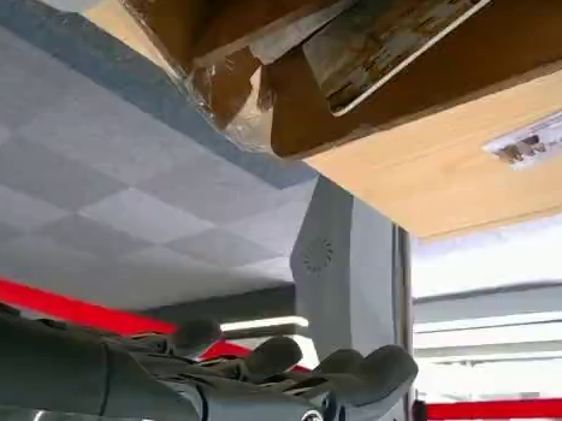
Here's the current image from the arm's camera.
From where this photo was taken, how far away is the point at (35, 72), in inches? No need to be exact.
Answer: The camera is 64 in from the point at (35, 72).
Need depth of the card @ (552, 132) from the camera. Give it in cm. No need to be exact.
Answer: Maybe 39 cm.
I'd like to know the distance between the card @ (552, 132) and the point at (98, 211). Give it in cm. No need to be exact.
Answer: Approximately 247 cm.
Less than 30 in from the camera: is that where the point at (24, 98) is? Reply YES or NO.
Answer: NO
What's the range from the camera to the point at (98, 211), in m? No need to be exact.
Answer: Depth: 2.59 m.
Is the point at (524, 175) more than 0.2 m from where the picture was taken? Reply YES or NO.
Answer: YES
